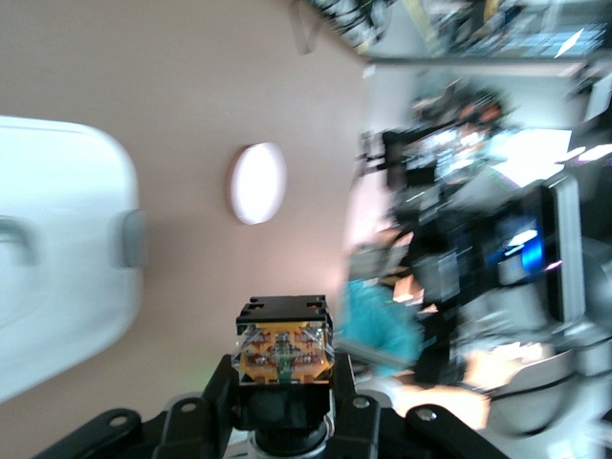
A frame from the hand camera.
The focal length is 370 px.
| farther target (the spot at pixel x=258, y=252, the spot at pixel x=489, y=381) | The spot at pixel x=258, y=252. |
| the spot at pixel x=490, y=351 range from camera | 28 cm. |
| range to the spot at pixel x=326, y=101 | 115 cm. |
